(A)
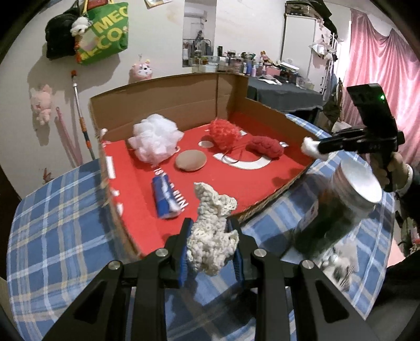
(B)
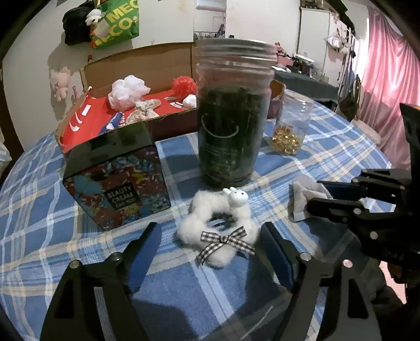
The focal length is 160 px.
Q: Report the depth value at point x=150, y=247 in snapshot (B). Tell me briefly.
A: Point x=150, y=247 in snapshot (B) sits about 9.0 centimeters away.
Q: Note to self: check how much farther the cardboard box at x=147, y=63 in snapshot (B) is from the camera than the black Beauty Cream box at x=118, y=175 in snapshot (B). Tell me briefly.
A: 20.8 centimeters behind.
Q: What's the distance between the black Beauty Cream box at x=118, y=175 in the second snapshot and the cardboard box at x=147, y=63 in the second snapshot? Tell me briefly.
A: Estimated: 37.3 centimeters.
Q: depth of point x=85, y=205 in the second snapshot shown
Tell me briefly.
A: Roughly 8.7 centimeters.
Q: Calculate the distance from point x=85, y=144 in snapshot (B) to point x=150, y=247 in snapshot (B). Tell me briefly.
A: Close to 8.8 centimeters.
